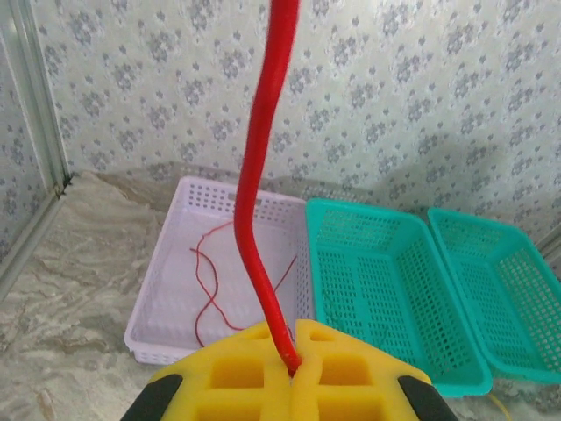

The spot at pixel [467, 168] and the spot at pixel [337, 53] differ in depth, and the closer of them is the spot at pixel [337, 53].
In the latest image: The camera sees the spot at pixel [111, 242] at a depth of 24.0 inches.
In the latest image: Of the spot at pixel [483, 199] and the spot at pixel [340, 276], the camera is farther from the spot at pixel [483, 199].
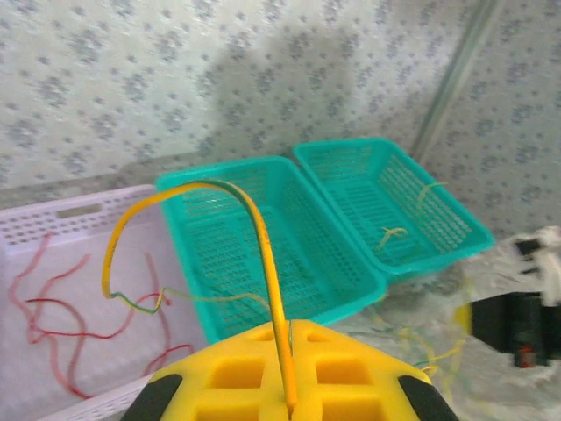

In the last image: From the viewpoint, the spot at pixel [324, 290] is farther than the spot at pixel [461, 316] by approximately 7.9 inches.
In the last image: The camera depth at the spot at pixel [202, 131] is 26.2 inches.
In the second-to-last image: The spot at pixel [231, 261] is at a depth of 25.4 inches.
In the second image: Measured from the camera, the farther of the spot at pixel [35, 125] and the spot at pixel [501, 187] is the spot at pixel [501, 187].
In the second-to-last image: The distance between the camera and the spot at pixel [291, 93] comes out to 24.0 inches.
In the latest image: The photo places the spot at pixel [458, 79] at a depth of 32.4 inches.
